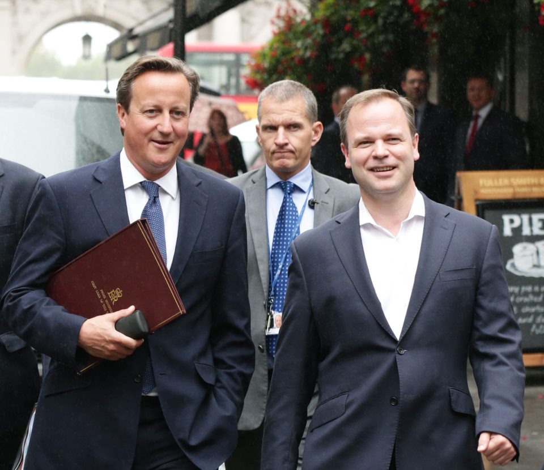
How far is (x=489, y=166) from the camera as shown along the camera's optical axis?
376 inches

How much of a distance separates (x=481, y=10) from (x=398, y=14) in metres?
1.08

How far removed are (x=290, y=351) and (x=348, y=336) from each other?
0.79ft

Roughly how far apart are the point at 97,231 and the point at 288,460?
100 centimetres

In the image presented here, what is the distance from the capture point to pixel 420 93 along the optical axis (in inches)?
379

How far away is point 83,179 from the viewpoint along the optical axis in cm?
371

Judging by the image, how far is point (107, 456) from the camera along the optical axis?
11.6 ft

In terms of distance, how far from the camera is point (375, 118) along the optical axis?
3.57 metres

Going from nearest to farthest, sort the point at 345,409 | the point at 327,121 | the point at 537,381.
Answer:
the point at 345,409
the point at 537,381
the point at 327,121

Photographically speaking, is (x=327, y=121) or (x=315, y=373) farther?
(x=327, y=121)

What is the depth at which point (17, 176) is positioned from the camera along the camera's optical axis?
4562mm

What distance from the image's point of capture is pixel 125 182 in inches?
147

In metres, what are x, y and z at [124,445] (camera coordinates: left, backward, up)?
(0.49, -3.54, -0.70)

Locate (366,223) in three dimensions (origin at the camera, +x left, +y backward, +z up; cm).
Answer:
(-32, -354, 4)

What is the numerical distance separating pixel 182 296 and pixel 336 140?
20.2ft

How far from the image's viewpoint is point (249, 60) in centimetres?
1642

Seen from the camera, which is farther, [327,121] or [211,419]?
[327,121]

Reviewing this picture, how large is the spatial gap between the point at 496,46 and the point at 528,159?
1.73 metres

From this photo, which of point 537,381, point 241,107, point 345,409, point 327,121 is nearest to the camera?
point 345,409

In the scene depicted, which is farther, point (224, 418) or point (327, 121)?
point (327, 121)

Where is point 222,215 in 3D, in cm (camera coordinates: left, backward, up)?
(18, -384, 7)

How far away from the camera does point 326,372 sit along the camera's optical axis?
11.4 ft

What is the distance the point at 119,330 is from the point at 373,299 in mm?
817
